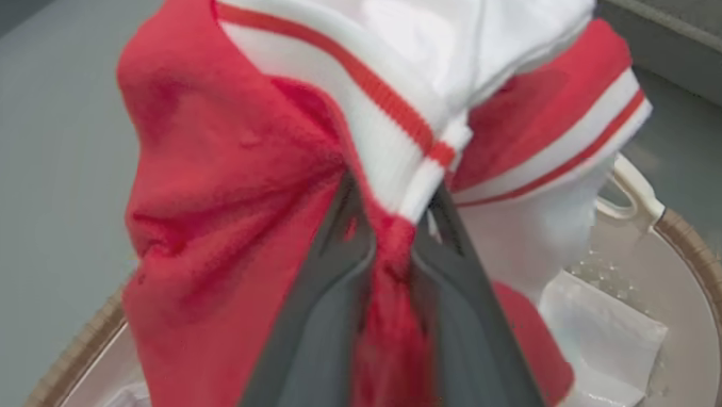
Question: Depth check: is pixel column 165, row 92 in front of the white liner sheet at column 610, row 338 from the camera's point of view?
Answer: Yes

